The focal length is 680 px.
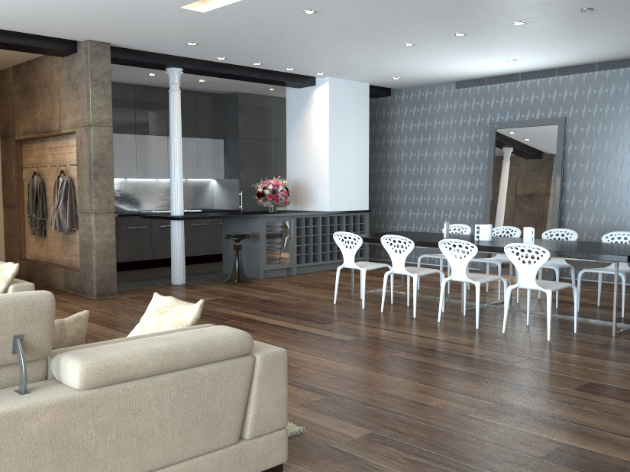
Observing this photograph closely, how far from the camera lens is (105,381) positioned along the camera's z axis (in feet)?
8.14

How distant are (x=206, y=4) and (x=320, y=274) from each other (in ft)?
15.7

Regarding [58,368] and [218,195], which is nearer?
[58,368]

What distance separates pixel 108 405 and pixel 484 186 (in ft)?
29.3

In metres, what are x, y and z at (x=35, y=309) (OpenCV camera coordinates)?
(-1.02, 0.27, 2.45)

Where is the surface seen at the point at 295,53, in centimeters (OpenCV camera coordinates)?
(-25, -230, 858)

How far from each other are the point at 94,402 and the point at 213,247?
9418 mm

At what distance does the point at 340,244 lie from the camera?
24.8 ft

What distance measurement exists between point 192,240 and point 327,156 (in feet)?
9.22

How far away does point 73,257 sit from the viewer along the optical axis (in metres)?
8.55

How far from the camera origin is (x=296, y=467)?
320cm

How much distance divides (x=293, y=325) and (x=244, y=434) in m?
3.49

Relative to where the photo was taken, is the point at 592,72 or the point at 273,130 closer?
the point at 592,72

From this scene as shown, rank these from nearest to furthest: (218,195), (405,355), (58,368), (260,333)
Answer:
(58,368) < (405,355) < (260,333) < (218,195)

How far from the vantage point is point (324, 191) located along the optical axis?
10.6 m

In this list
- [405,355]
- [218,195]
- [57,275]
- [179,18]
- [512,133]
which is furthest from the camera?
[218,195]

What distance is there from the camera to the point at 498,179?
1032 centimetres

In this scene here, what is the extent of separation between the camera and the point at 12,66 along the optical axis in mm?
9390

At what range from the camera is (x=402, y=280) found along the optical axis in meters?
8.94

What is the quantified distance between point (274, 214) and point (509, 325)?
4.28 m

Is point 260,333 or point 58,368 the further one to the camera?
point 260,333

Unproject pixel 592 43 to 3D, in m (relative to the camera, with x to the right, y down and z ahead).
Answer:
(3.29, -2.27, 8.06)

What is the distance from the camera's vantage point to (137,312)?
7143 millimetres
